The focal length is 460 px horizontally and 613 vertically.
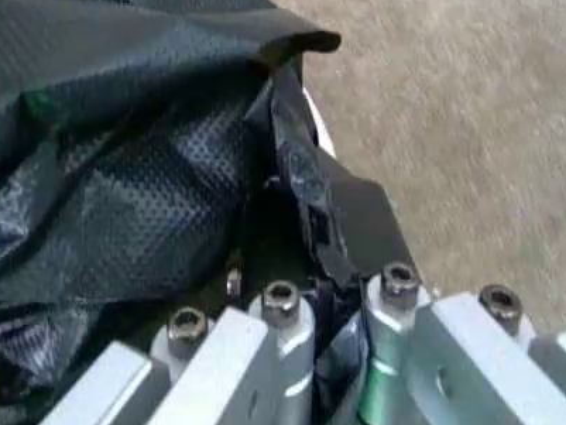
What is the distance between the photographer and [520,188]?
30.3 centimetres

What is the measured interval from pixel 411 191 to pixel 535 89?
0.303 feet

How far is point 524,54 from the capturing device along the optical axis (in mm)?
310

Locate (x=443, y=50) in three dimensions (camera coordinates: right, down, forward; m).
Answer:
(0.114, -0.087, 0.330)

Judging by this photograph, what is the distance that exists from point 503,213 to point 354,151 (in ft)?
0.338

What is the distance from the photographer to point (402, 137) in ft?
1.094

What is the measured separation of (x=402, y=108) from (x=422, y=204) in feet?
0.178

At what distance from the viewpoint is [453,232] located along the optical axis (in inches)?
12.42

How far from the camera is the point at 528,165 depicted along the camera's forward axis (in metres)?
0.302

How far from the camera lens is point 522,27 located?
312 mm

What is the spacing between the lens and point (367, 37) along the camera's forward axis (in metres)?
0.351

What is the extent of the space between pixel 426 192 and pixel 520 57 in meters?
0.091

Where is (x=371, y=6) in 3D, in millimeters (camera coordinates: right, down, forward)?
(68, -120, 352)

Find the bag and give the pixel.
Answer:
[33, 123]

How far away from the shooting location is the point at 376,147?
0.340 metres
